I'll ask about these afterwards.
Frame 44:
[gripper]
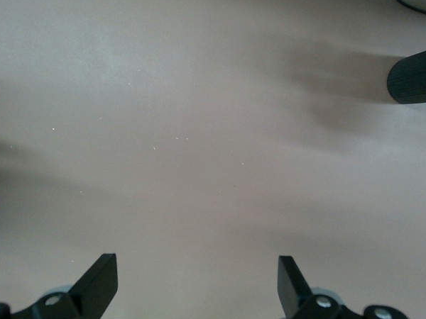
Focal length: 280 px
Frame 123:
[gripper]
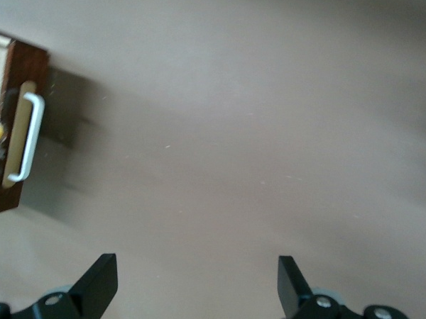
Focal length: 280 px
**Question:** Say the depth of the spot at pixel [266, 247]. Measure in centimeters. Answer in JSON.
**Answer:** {"estimate_cm": 58}

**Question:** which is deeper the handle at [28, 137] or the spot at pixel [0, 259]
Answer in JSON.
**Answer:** {"estimate": "spot at pixel [0, 259]"}

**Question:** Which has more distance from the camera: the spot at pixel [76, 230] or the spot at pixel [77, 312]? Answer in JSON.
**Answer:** {"estimate": "spot at pixel [76, 230]"}

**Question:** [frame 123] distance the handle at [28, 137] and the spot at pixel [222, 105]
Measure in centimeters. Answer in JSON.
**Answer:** {"estimate_cm": 37}

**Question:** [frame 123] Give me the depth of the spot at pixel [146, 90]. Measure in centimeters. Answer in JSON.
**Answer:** {"estimate_cm": 60}

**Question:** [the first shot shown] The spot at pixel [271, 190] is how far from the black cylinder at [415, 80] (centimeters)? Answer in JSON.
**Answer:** {"estimate_cm": 33}

